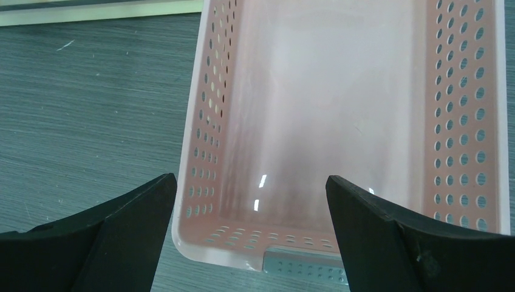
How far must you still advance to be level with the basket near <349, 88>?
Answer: Approx. 0.132 m.
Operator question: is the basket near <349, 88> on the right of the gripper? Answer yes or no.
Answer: yes
